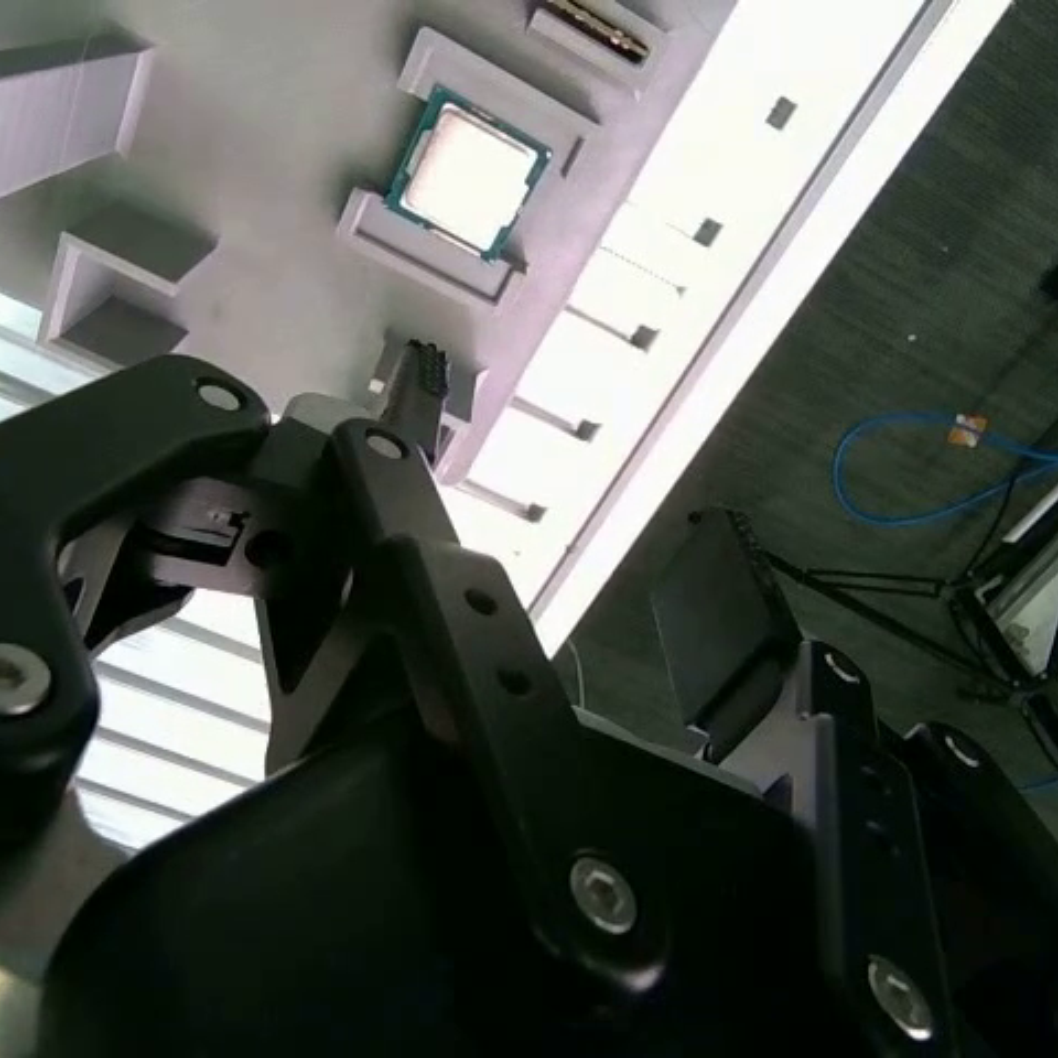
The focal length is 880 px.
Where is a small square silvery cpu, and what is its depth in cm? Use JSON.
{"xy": [470, 170], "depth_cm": 25.3}
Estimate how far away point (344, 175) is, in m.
0.266
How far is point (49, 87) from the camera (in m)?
0.204
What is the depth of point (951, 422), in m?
1.236
